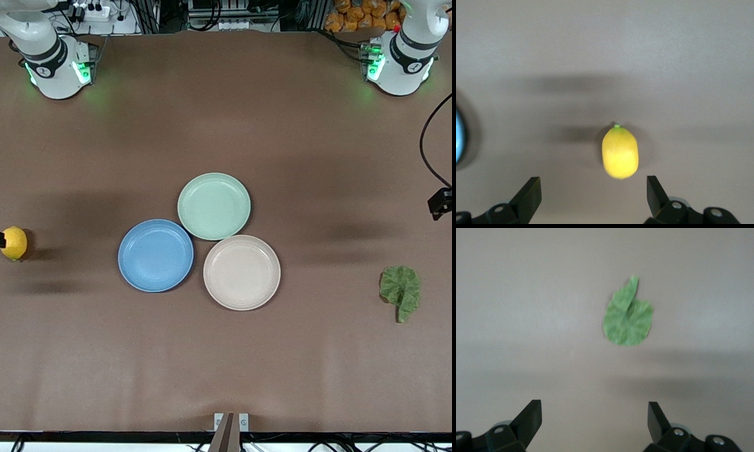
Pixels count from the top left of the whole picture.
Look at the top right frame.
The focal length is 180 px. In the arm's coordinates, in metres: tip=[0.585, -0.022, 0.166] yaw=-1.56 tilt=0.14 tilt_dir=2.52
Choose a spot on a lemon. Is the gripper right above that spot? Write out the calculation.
Lemon: pixel (620, 152)
Spot straight below the gripper: (606, 125)
Error right in the image ≈ 0.024 m
Error up in the image ≈ -0.024 m
Image right, in the arm's axes = (cos(yaw), sin(yaw)) = (cos(-1.56), sin(-1.56)) = (0.011, -1.000)
Image up, in the arm's axes = (-sin(yaw), cos(yaw)) = (1.000, 0.011)
Move = error right * image right + error up * image up = 0.024 * (0.011, -1.000) + (-0.024) * (1.000, 0.011) = (-0.024, -0.024) m
Goal = tip + move = (0.585, -0.022) + (-0.024, -0.024) = (0.561, -0.046) m
Length of the move = sqrt((-0.024)^2 + (-0.024)^2) = 0.034 m
Lined up (within 0.02 m)? 0.034 >= 0.02, so no
